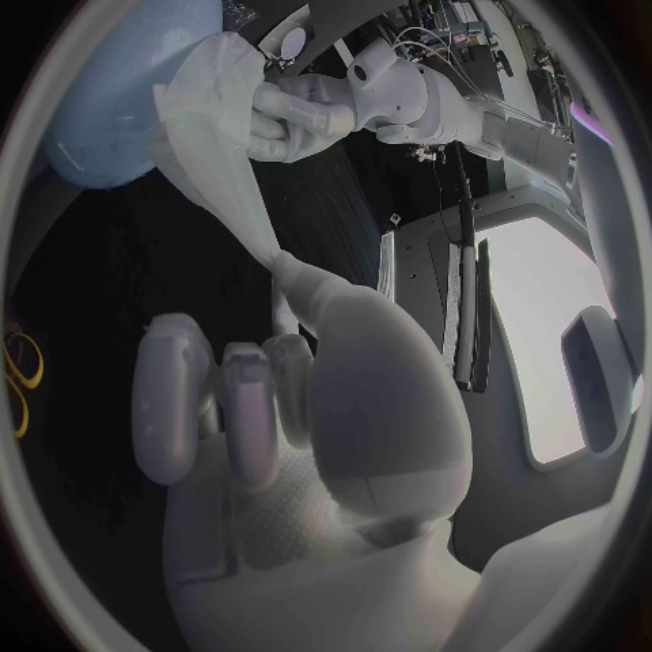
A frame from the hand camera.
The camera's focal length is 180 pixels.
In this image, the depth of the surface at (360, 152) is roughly 203.2cm.
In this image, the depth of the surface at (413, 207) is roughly 229.6cm.
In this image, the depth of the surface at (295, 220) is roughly 108.9cm.
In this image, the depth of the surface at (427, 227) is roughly 216.8cm.
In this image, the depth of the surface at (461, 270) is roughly 45.1cm.
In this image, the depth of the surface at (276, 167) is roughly 97.7cm.
